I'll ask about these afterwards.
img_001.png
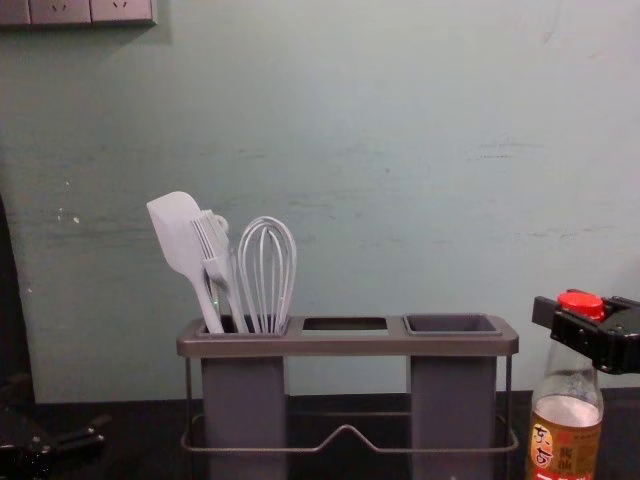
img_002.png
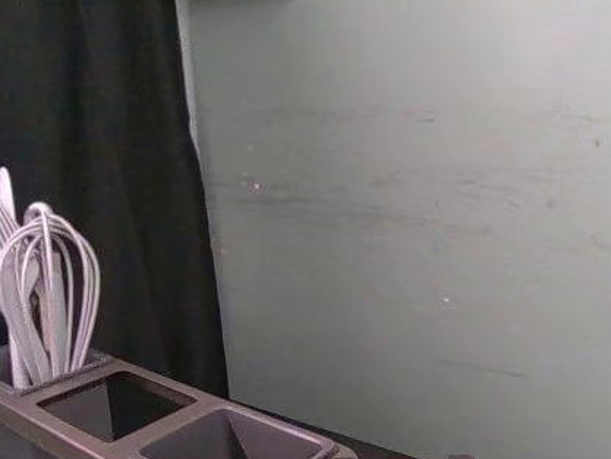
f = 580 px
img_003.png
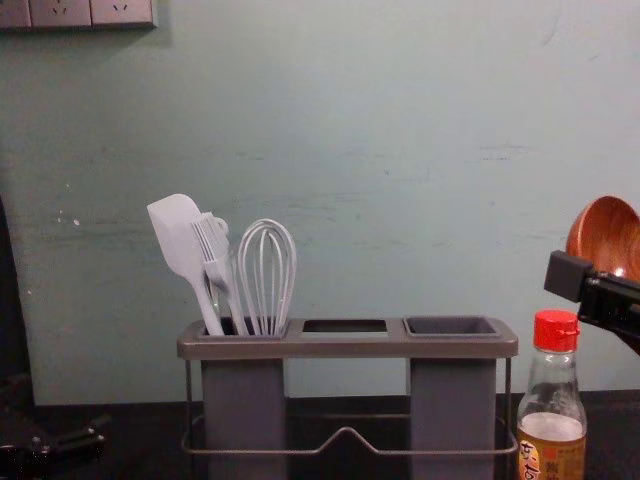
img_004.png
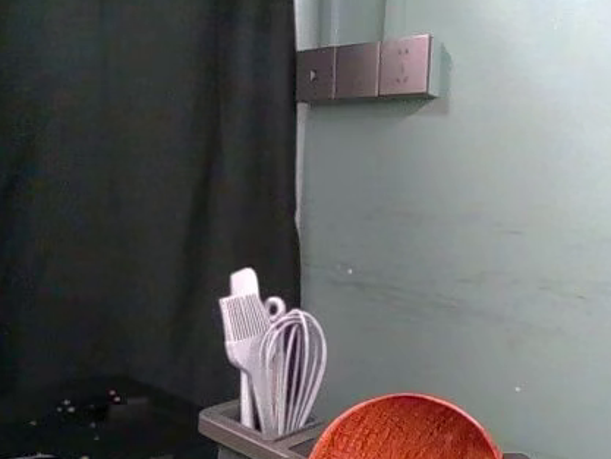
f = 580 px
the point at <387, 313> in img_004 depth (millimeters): 963
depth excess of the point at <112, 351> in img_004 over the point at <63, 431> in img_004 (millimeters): 473
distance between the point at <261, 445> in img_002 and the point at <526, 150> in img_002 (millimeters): 531
